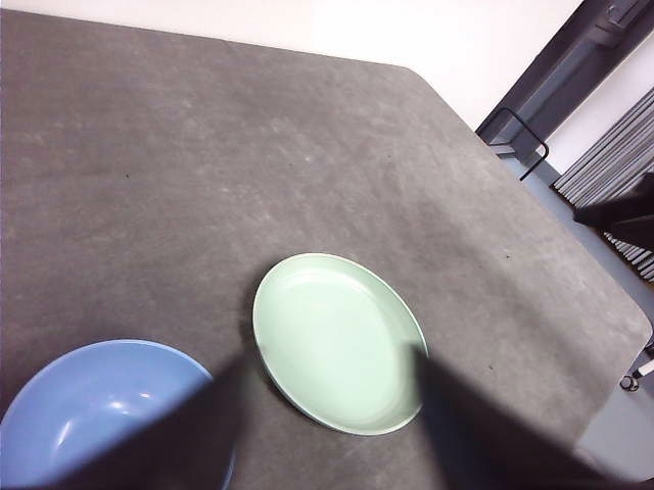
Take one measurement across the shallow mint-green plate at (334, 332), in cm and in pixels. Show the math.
Physical size ≈ 19.6 cm
Opposite edges: (268, 272), (413, 416)
Apparent size = √((413 - 268)² + (416 - 272)²) = 204 px
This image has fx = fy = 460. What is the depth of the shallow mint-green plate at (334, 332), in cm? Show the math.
Depth = focal length × physical size / apparent size = 460 × 19.6 / 204 = 44.2 cm
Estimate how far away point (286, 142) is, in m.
0.68
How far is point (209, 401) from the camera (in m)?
0.09
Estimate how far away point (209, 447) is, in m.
0.08
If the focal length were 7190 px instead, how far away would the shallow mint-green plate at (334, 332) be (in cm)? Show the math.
Depth = focal length × physical size / apparent size = 7190 × 19.6 / 204 = 690.8 cm
